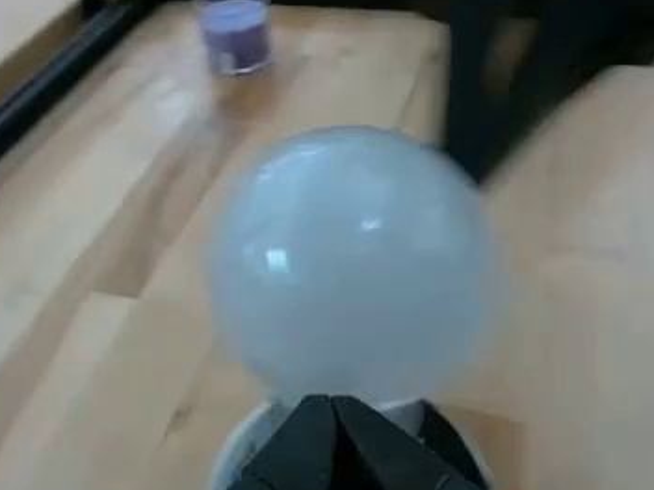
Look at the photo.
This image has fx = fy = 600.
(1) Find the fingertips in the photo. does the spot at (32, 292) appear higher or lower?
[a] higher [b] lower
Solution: a
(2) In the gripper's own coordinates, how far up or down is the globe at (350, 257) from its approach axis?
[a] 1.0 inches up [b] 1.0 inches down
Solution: a
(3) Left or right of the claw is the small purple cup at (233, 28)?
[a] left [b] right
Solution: a
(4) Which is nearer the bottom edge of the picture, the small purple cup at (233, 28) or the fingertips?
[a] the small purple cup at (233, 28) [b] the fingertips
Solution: b
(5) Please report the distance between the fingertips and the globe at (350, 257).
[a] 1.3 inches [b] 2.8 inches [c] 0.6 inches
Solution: a
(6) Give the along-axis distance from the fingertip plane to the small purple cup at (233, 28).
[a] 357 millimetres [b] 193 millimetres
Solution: a
